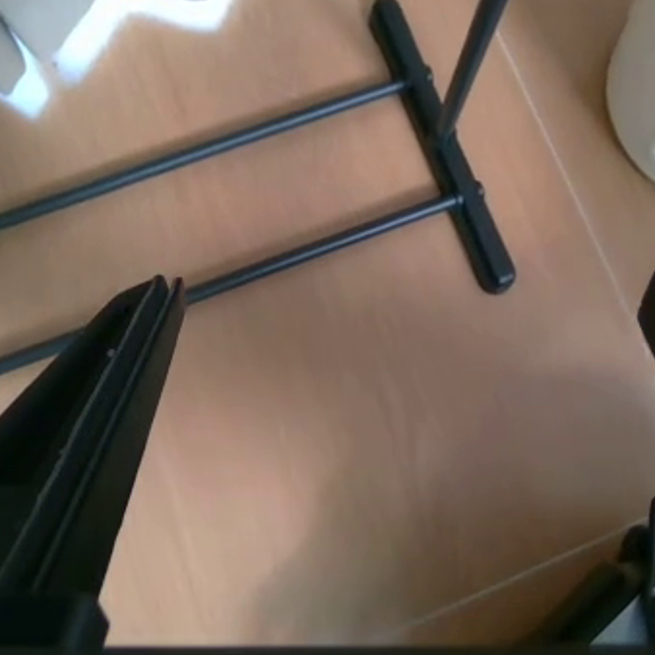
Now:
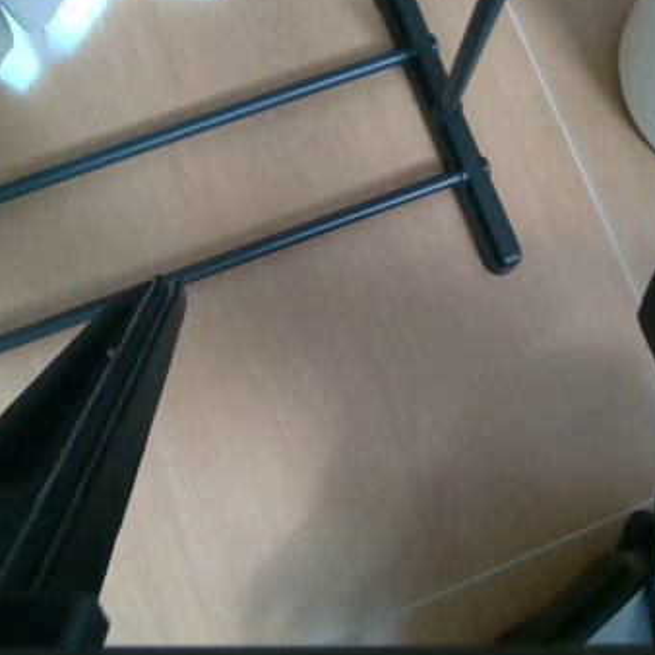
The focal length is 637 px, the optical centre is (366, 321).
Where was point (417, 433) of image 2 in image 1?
[416, 450]
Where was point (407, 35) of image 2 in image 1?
[404, 67]
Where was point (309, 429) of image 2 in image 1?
[309, 446]
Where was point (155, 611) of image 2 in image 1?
[158, 625]
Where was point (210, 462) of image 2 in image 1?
[211, 479]
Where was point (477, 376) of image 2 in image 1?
[474, 394]
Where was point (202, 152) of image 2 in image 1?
[206, 177]
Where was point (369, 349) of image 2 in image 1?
[368, 368]
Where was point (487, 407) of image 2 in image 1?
[484, 424]
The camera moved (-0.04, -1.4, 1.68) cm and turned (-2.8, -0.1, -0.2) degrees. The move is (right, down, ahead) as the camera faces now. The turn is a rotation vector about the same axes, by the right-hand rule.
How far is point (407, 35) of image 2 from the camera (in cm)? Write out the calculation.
Match in image 1: (404, 67)
Lens distortion: small
With the camera's turn undone = (404, 67) rotated by (2.8, 0.1, 0.2) degrees = (407, 30)
Parallax in y = 30 - 35 = -5 px, too small to triangulate
Estimated depth ≈ 75.9 cm
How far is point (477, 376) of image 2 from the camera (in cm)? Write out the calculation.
Match in image 1: (474, 394)
Lens distortion: small
With the camera's turn undone = (474, 394) rotated by (2.8, 0.1, 0.2) degrees = (474, 363)
Parallax in y = 363 - 376 = -13 px
Pixels from centre = 363 - 321 = 42 px
Depth = (focal length * move down - pixels from centre * move ahead) / parallax = (637 * (-1.4) - 42 * 1.68) / (-13) = (-891.8 - 70.56) / (-13) = -962.36 / (-13) = 74.0 cm
